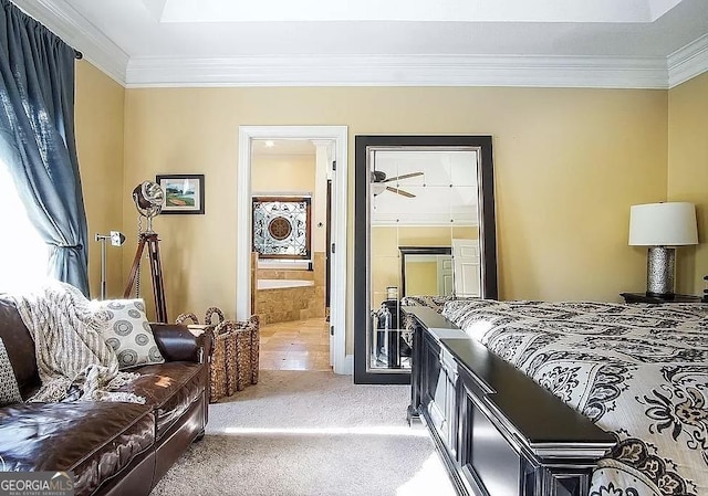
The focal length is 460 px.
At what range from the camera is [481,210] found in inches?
146

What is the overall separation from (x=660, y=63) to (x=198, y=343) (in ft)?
13.4

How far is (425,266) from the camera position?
12.2 ft

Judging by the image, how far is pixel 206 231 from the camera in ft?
12.6

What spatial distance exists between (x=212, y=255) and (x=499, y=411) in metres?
3.19

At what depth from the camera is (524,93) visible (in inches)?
149

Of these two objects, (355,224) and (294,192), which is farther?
(294,192)

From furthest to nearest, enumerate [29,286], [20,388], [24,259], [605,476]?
[24,259] → [29,286] → [20,388] → [605,476]

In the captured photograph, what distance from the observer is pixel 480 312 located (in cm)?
215

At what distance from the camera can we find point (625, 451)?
3.03 feet

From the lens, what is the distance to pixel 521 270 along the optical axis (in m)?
3.78

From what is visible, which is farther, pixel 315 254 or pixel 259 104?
pixel 315 254

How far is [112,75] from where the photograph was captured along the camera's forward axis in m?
3.64

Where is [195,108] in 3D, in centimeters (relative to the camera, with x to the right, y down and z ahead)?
(-134, -117, 384)

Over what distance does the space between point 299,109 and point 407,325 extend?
2002mm

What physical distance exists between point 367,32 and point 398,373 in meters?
2.61

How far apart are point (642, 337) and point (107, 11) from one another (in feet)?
11.6

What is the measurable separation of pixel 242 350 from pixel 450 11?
112 inches

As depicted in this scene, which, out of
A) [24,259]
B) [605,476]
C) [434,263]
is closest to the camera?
[605,476]

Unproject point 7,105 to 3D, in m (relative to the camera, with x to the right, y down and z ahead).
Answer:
(-1.82, -0.75, 2.39)

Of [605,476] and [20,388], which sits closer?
[605,476]

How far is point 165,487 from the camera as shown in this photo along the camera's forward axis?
79.0 inches

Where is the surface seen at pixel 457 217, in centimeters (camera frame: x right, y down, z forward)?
(85, -25, 373)
